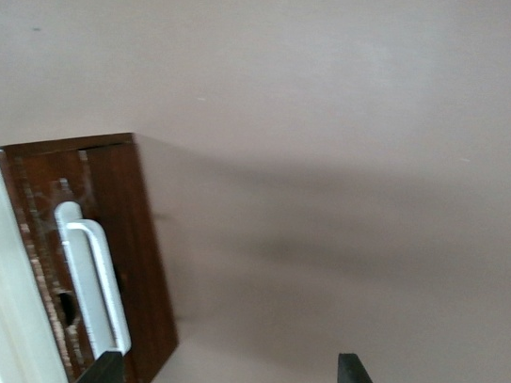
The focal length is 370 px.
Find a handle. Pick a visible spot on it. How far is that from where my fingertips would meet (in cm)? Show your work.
Where the fingertips would meet: at (228, 340), depth ≈ 16.3 cm
Handle: at (91, 279), depth ≈ 41.0 cm
Forward = object depth - fingertip depth = 41.0 - 16.3 = 24.7 cm
Right of the fingertips ≈ -17.2 cm
Down from the fingertips ≈ 1.0 cm
Total distance = √(forward² + right² + down²) = √(24.7² + (-17.2)² + 1.0²) = 30.1 cm
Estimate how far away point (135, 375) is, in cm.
49.2
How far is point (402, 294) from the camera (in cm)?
48.5
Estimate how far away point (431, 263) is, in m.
0.46
